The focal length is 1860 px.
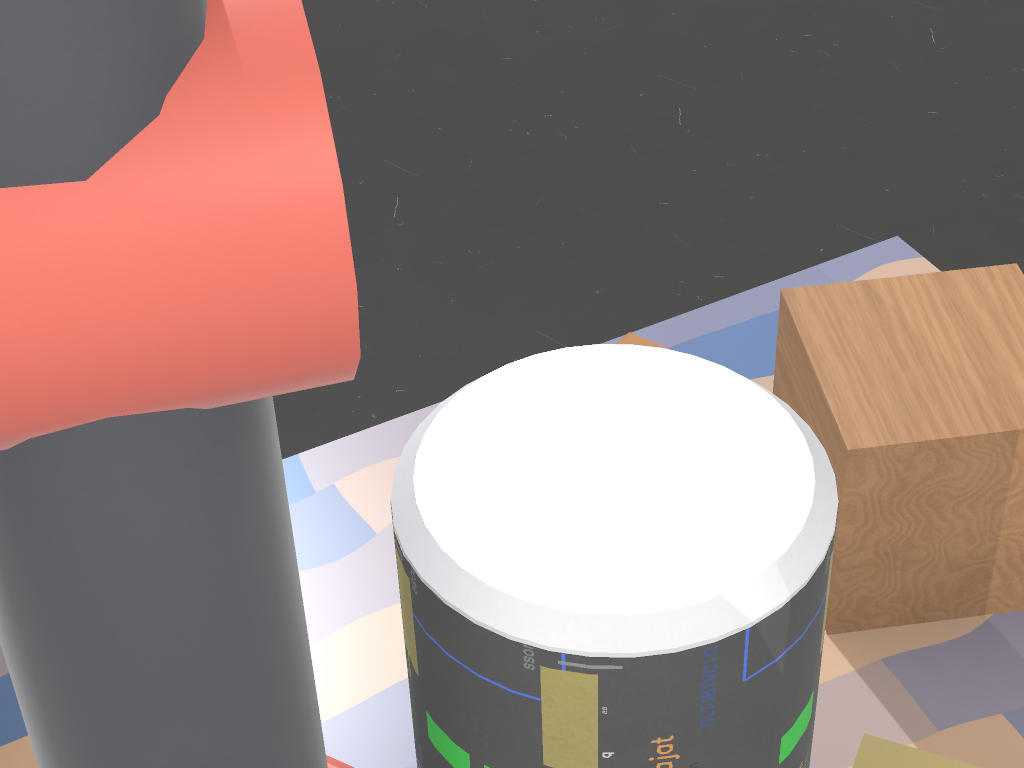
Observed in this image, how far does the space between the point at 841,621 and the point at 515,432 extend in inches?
5.44

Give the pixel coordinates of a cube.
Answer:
[915,438]

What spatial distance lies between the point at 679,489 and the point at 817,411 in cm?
11.5

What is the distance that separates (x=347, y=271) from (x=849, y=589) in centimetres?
22.5

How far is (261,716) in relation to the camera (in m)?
0.280

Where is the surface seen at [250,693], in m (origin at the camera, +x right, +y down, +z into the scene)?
(-0.039, 0.046, 0.275)

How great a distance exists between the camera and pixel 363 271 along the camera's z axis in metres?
1.966

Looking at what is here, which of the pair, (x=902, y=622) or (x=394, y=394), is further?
(x=394, y=394)

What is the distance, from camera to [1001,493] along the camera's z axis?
403 mm

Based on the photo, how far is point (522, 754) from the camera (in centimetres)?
30.2

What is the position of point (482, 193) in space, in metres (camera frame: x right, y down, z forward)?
(-0.033, -0.212, 2.072)

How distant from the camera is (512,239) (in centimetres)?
200.2

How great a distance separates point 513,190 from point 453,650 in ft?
5.893

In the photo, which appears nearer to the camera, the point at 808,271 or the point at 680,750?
the point at 680,750

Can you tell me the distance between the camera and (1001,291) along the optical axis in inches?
16.86

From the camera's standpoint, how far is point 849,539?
15.96 inches

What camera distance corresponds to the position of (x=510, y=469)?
1.009 ft

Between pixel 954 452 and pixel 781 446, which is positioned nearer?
pixel 781 446
